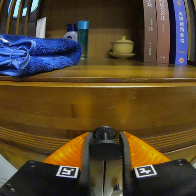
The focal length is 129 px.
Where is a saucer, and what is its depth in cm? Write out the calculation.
Location: (122, 56)
Edge pixels: (111, 55), (132, 56)
Size in the image = sqrt((132 - 111)**2 + (56 - 55)**2) = 21 px
Real size ~ 6.6 cm
Depth = focal length * real size / size in the image = 129 * 6.6 / 21 = 40.5 cm
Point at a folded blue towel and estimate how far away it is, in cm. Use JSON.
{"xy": [28, 55], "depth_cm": 12.5}
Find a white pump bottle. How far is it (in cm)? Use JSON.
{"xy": [70, 32], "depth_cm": 39.2}
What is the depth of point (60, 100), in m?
0.130
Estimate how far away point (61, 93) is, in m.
0.129
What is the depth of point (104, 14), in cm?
42.8
